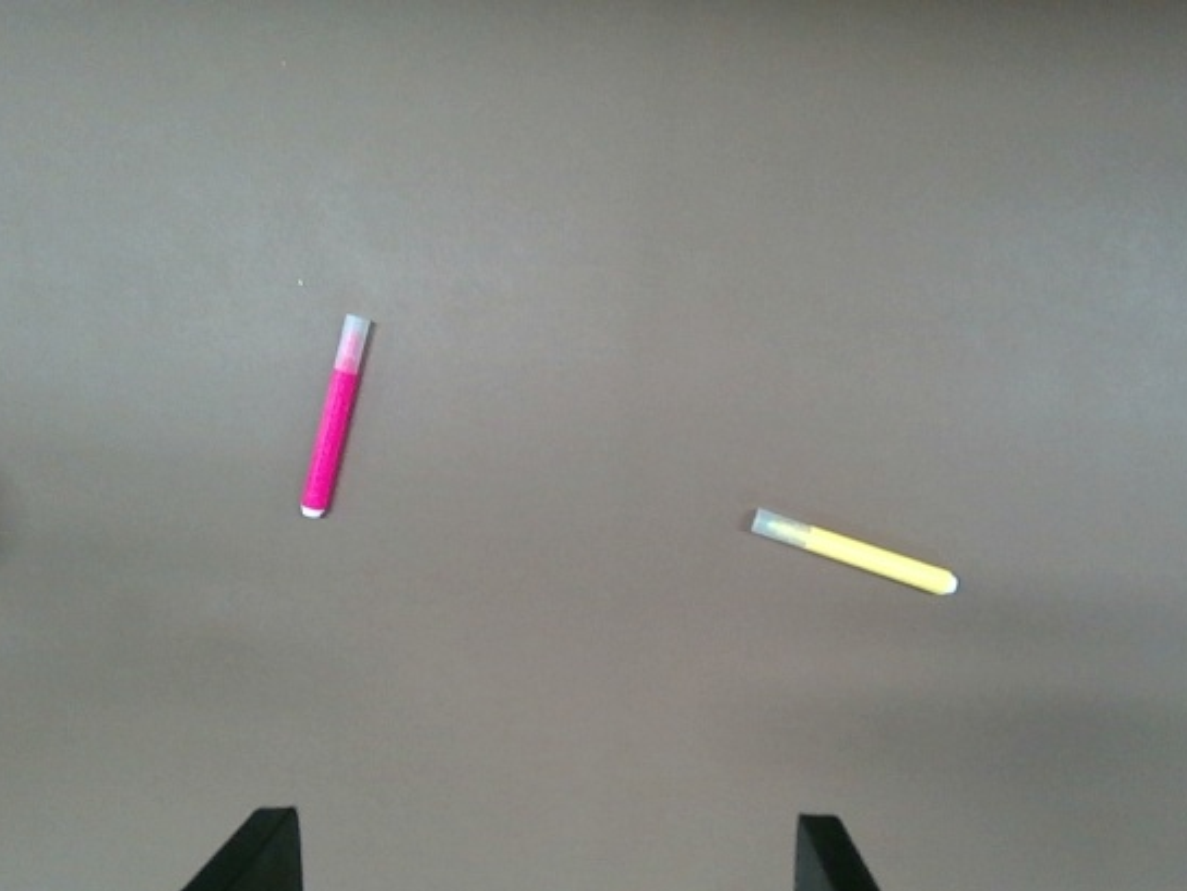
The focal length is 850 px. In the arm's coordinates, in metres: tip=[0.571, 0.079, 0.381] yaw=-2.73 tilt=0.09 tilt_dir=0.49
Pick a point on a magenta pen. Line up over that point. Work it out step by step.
Magenta pen: pixel (338, 401)
Spot straight below the gripper: (644, 544)
Error right in the image ≈ -0.194 m
Error up in the image ≈ 0.095 m
Image right, in the arm's axes = (cos(yaw), sin(yaw)) = (cos(-2.73), sin(-2.73)) = (-0.916, -0.400)
Image up, in the arm's axes = (-sin(yaw), cos(yaw)) = (0.400, -0.916)
Move = error right * image right + error up * image up = -0.194 * (-0.916, -0.400) + 0.095 * (0.400, -0.916) = (0.216, -0.009) m
New position = tip + move = (0.571, 0.079) + (0.216, -0.009) = (0.787, 0.070) m
Distance to move = sqrt(0.216^2 + (-0.009)^2) = 0.216 m
Lined up already (within 0.02 m)? 0.216 >= 0.02, so no
